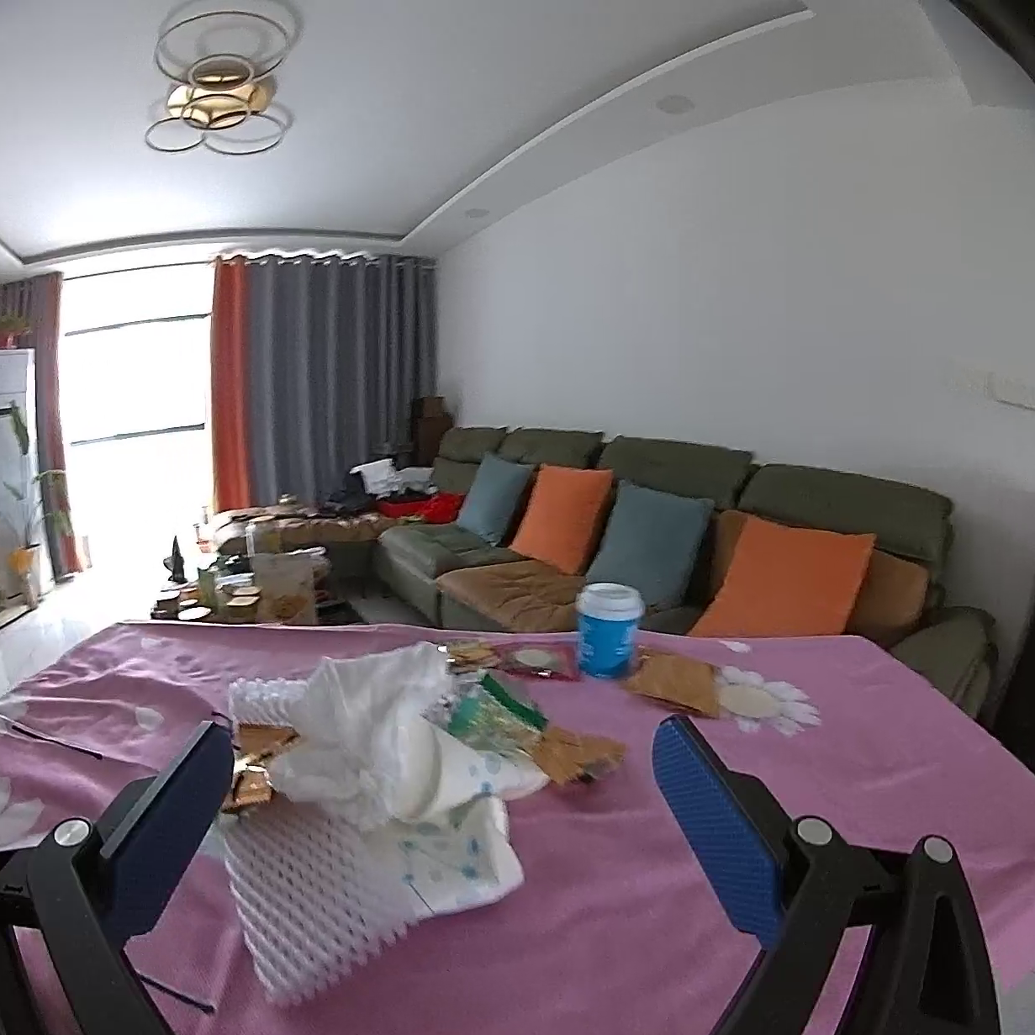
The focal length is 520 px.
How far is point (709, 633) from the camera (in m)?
1.24
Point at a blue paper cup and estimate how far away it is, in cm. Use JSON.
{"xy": [607, 633], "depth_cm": 44.0}
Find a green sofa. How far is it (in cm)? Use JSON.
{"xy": [682, 466], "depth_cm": 166.5}
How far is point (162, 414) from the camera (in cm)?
344.7
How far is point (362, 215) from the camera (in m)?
2.82
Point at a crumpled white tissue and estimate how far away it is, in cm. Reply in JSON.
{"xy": [378, 741], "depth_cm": 24.4}
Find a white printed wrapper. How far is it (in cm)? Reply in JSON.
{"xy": [471, 850], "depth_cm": 22.2}
